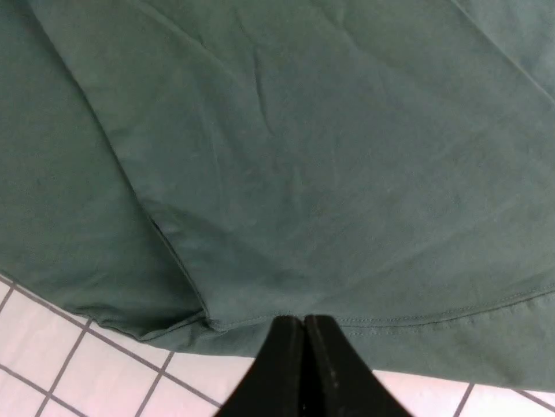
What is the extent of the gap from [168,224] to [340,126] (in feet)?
0.348

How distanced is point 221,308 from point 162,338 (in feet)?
0.148

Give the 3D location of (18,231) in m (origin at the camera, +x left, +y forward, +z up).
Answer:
(0.143, 0.294, -0.013)

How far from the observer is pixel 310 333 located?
0.338 feet

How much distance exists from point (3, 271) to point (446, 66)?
10.52 inches

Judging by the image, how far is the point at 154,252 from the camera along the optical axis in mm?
284

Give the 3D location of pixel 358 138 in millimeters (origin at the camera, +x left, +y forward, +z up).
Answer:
(-44, 284, 38)

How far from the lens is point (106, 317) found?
281 mm

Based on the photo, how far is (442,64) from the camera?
28.6cm

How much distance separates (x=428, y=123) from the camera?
283 mm

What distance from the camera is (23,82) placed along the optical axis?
0.307 meters

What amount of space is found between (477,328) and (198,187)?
164 mm

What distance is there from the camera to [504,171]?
0.277m

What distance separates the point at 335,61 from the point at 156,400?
206 mm

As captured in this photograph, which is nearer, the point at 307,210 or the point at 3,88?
the point at 307,210

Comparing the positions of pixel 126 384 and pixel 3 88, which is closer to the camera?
pixel 126 384

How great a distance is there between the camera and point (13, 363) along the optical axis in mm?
285

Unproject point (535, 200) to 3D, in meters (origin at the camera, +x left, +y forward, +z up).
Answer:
(-0.135, 0.274, 0.004)

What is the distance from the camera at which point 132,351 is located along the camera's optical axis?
0.924 feet

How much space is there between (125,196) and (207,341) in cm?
9.2

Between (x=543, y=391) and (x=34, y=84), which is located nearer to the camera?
(x=543, y=391)
